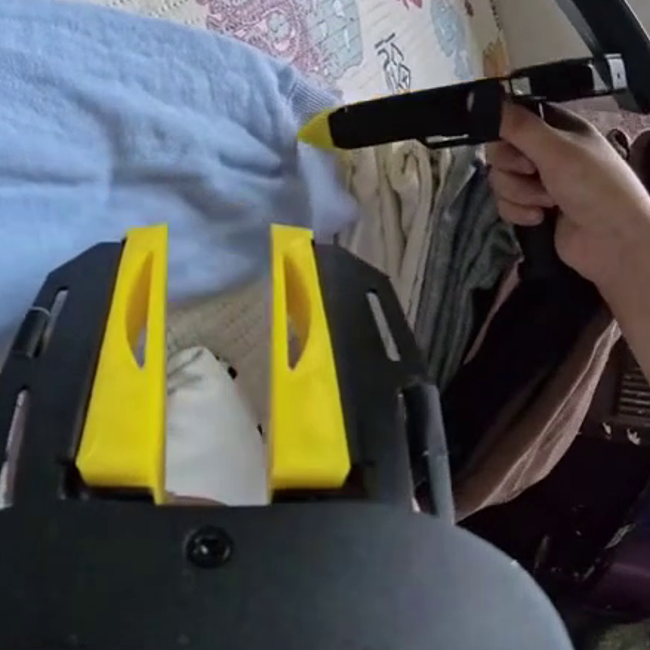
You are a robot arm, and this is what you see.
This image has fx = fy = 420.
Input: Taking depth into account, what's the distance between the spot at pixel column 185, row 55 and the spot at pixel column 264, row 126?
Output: 6.8 cm
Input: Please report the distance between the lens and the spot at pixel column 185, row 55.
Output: 19.0 cm
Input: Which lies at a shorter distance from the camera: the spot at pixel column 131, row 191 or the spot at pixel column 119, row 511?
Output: the spot at pixel column 119, row 511
